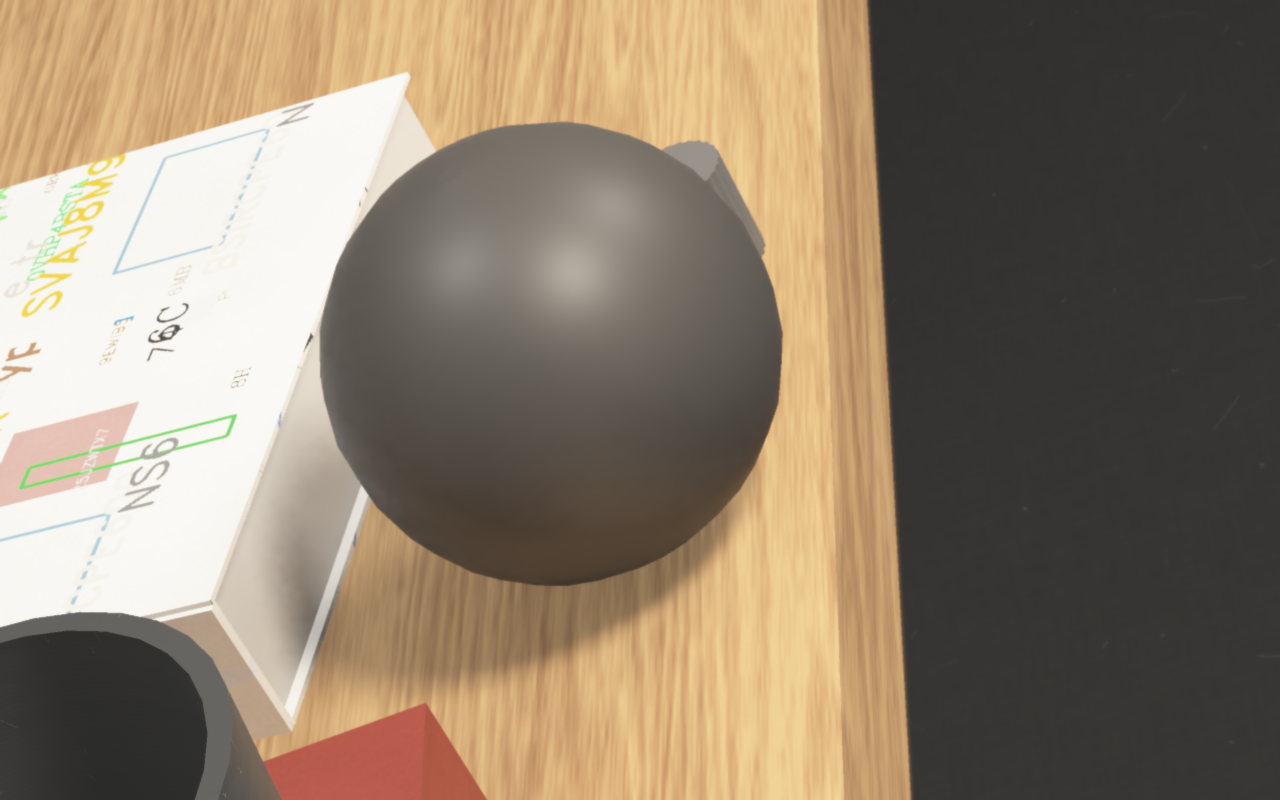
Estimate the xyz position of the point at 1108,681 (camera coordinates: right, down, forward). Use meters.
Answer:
(0.227, 0.136, 1.927)

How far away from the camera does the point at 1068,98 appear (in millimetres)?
2344

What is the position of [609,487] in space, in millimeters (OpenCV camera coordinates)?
(-4, 12, 547)

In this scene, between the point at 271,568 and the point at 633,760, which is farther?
the point at 271,568

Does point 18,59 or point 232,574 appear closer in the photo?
point 232,574

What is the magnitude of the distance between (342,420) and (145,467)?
2.46 inches

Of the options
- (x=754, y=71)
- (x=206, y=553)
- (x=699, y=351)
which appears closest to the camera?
(x=699, y=351)

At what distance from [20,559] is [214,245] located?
0.246 feet

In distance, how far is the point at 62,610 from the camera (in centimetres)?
59.0

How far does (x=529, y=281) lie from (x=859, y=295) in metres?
0.115

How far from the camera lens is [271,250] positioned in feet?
2.125

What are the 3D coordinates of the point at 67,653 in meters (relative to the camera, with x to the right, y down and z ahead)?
(-0.064, 0.029, 0.448)

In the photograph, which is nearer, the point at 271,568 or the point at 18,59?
the point at 271,568

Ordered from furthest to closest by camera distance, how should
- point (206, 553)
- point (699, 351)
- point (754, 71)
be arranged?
point (754, 71) > point (206, 553) > point (699, 351)

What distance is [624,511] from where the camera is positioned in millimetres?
551

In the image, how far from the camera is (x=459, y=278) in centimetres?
54.4

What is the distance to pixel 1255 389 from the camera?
6.739ft

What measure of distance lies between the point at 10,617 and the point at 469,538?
0.268 ft

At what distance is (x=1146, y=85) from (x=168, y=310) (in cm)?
172.1

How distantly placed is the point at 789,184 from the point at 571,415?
11.7 cm

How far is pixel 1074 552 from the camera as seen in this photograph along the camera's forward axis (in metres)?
2.015

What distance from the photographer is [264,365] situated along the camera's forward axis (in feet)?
2.035

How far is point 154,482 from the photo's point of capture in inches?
23.91
